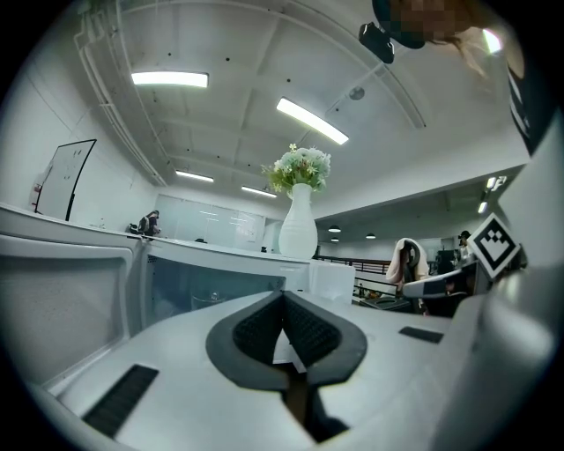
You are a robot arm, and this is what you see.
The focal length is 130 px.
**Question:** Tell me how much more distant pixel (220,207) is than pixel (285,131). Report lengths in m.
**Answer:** 1.92 m

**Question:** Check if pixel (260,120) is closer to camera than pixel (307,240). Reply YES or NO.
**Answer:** NO

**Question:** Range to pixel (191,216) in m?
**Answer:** 4.19 m

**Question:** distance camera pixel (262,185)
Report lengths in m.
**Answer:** 5.25 m

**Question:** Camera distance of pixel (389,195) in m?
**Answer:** 2.13 m

